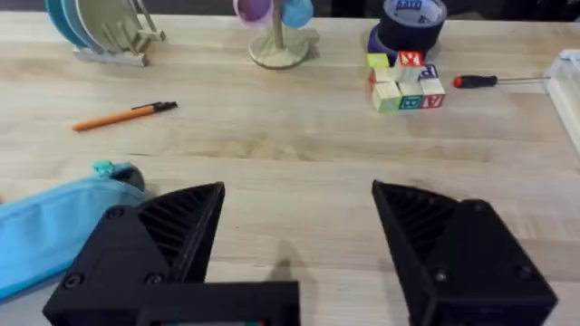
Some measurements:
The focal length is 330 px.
Query: From where the camera stands, is the point at <45, 200> or the point at <494, 142> closer?
Result: The point at <45, 200>
Query: Does the point at <56, 13> lie farther from the camera than the point at <561, 196>?
Result: Yep
Query: How far away from the viewer does the point at <30, 43> sit? A rough figure will do.
Result: 58 cm
